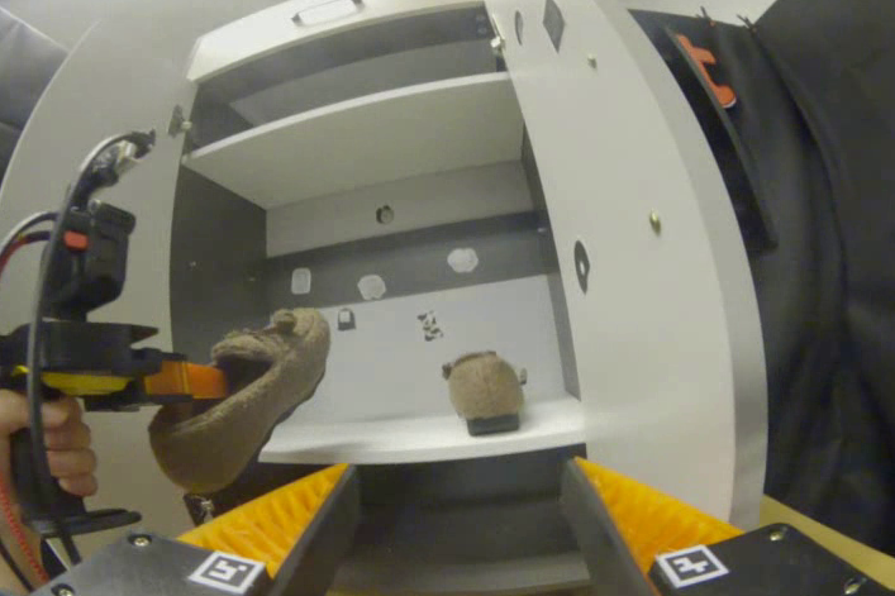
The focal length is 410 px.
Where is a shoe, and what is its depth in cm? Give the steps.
Pixel: (486, 384)
Opposite edges: (450, 398), (521, 387)
Size in pixels = √((521 - 450)² + (398 - 387)²) = 72 px
True size ≈ 7.3 cm
Distance = focal length · true size / size in pixels = 410 · 7.3 / 72 = 41.6 cm
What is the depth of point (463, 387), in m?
0.402
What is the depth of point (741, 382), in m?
0.108
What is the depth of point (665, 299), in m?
0.158
